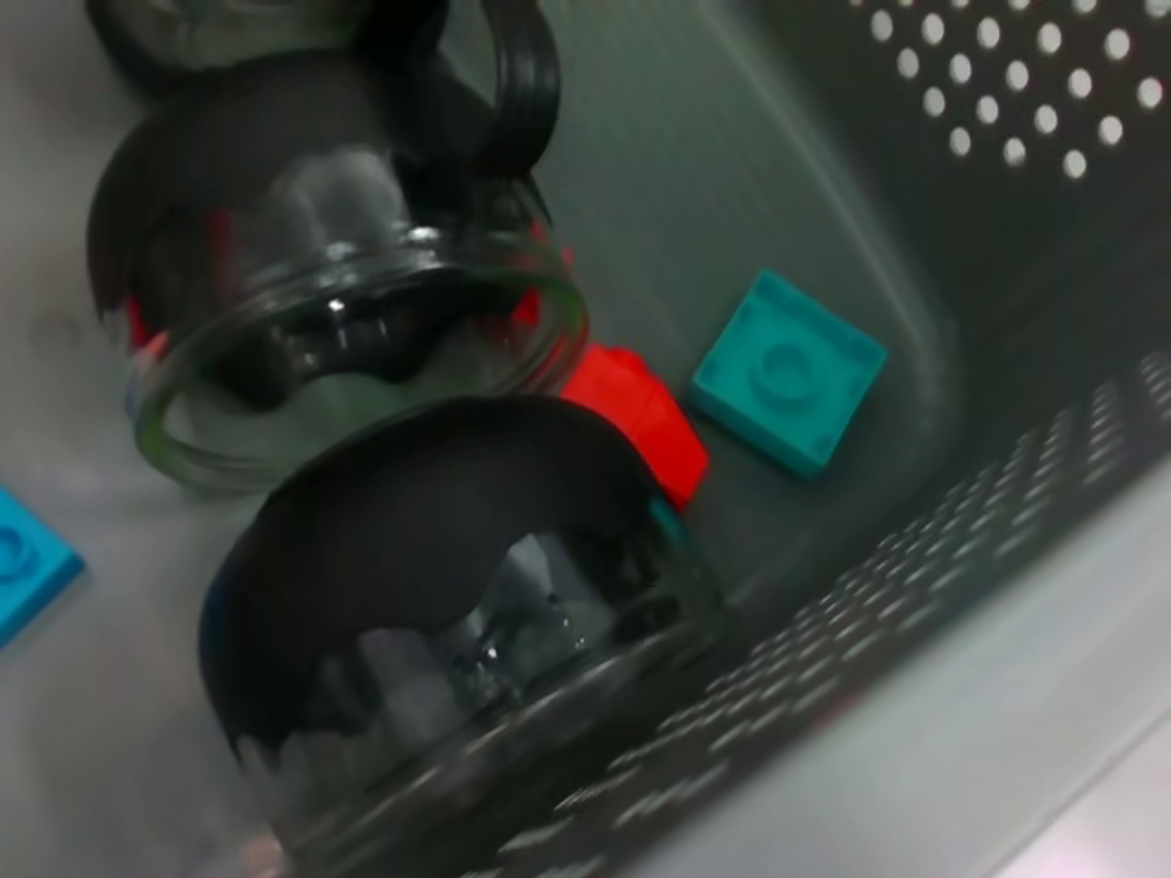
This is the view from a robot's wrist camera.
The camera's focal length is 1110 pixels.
the teal block - width: 32 mm
viewer distance to the teal block: 233 mm
